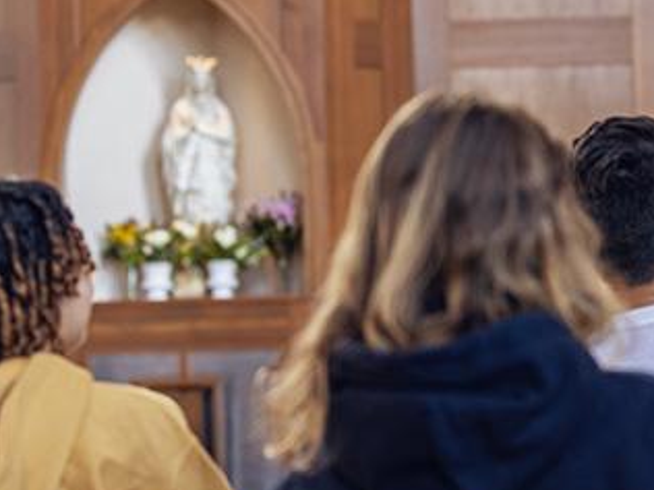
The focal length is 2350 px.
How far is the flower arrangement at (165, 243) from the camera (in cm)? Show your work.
Endpoints: (142, 243), (188, 243)
Real span ≈ 16.9 cm
Span in the image = 188 − 142 = 46 px
Depth = focal length × real span / span in the image = 2350 × 16.9 / 46 = 863.4 cm
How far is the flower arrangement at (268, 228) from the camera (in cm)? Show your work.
Endpoints: (282, 191), (282, 266)
Real span ≈ 27.4 cm
Span in the image = 266 − 191 = 75 px
Depth = focal length × real span / span in the image = 2350 × 27.4 / 75 = 858.5 cm
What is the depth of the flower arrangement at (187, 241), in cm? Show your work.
Endpoints: (185, 221), (182, 269)
Real span ≈ 17.6 cm
Span in the image = √((185 − 182)² + (269 − 221)²) = 48 px
Depth = focal length × real span / span in the image = 2350 × 17.6 / 48 = 861.7 cm
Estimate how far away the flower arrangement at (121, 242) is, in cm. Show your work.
Endpoints: (129, 217), (129, 267)
Real span ≈ 18.2 cm
Span in the image = 267 − 217 = 50 px
Depth = focal length × real span / span in the image = 2350 × 18.2 / 50 = 855.4 cm
